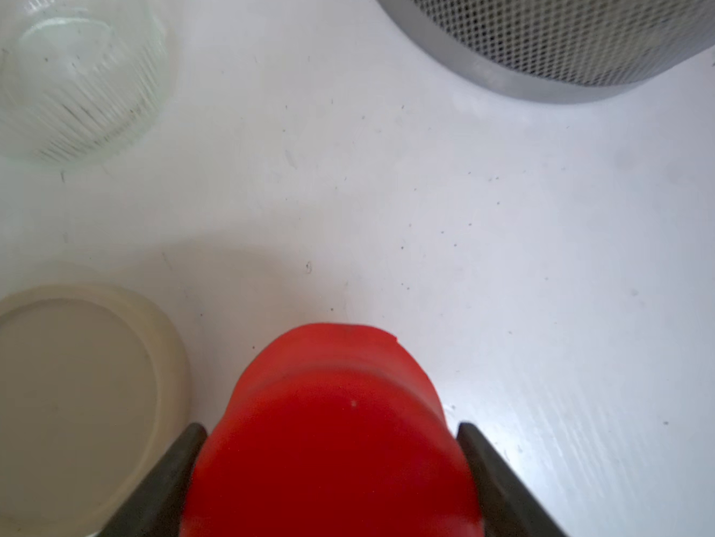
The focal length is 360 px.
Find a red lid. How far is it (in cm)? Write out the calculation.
Location: (331, 473)
Edges: (205, 443), (456, 443)
Span in pixels = 456 - 205 = 251 px
Real span ≈ 5.1 cm
Depth = focal length * real span / span in pixels = 360 * 5.1 / 251 = 7.3 cm
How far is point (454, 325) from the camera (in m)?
0.16
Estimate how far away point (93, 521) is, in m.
0.12
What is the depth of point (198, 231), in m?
0.15
